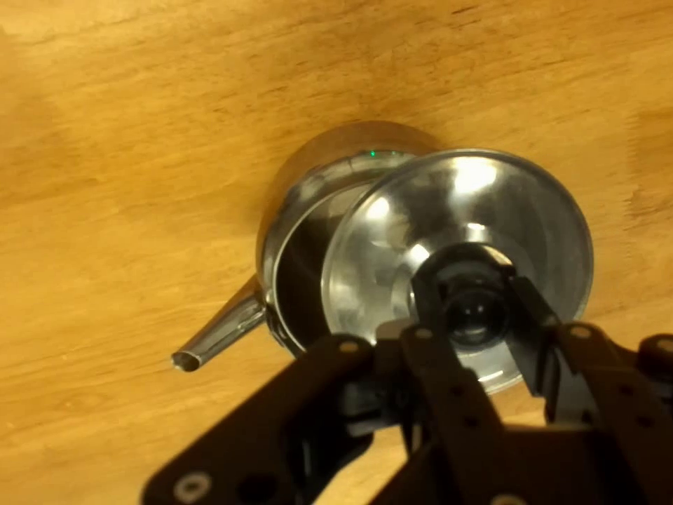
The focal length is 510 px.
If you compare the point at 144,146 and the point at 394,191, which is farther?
the point at 144,146

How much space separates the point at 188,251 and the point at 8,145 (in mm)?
94

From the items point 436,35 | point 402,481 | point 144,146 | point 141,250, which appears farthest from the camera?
point 141,250

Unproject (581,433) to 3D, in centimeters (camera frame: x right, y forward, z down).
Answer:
(4.6, 9.2, 3.4)

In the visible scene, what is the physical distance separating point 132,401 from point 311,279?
0.660 ft

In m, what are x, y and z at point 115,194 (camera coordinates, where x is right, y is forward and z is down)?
(-0.111, 0.272, -0.029)

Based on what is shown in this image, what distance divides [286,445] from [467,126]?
21.0 cm

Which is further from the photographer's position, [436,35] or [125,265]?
[125,265]

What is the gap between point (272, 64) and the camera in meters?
0.245

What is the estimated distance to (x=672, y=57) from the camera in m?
0.247

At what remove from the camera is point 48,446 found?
349 mm

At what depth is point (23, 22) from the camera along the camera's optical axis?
0.235 m

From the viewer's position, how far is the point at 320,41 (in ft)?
0.790

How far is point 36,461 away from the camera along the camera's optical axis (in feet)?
1.166

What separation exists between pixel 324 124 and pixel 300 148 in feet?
0.057

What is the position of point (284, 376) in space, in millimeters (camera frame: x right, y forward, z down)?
(-11, 110, 26)

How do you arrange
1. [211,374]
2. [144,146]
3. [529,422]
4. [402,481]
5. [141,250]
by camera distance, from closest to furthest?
[402,481]
[144,146]
[141,250]
[211,374]
[529,422]

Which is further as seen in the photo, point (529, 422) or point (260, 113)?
point (529, 422)

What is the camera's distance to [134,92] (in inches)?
9.81

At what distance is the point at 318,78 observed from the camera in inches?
9.76

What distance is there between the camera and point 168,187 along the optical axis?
0.889 feet

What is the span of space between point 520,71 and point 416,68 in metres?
0.052
